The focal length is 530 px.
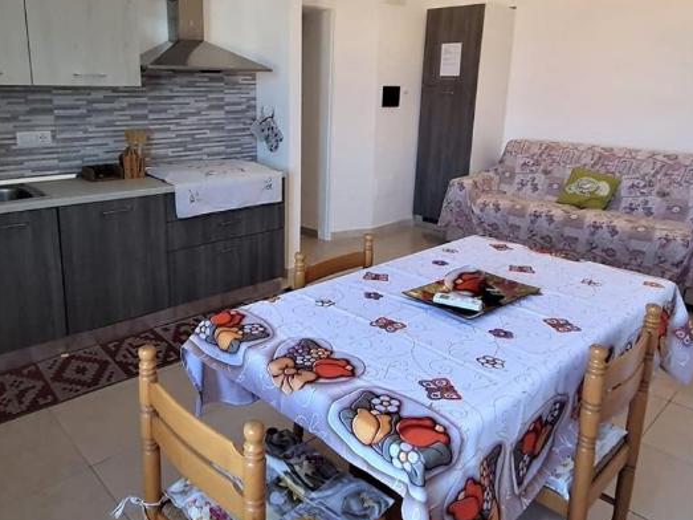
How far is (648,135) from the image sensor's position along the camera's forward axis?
435 cm

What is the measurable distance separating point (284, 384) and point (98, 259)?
6.09ft

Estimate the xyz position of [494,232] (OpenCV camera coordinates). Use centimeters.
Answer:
(111, -24, 420)

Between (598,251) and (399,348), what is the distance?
2.93 m

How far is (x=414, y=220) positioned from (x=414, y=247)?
827 mm

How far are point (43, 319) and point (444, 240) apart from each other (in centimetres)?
343

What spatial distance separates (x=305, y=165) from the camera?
5.02 meters

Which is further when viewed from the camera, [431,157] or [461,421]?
[431,157]

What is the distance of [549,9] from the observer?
4.55 metres

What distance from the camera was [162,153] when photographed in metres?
3.27

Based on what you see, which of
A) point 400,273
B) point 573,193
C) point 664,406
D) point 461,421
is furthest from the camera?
point 573,193

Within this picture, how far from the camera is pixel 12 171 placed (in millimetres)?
2668

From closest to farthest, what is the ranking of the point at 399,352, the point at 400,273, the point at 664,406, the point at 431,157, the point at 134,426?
1. the point at 399,352
2. the point at 400,273
3. the point at 134,426
4. the point at 664,406
5. the point at 431,157

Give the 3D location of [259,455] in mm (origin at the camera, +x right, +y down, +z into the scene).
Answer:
(-157, 327, 941)

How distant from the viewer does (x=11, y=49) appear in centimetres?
228

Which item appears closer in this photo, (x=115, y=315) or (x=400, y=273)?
(x=400, y=273)

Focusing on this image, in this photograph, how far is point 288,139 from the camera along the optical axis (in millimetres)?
3469

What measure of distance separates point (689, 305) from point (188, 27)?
363 centimetres

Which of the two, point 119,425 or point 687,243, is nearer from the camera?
point 119,425

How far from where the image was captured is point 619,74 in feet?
14.3

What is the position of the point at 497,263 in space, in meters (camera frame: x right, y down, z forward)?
(0.54, -0.01, 2.01)

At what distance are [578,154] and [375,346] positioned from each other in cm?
377

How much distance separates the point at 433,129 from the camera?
5.04 meters
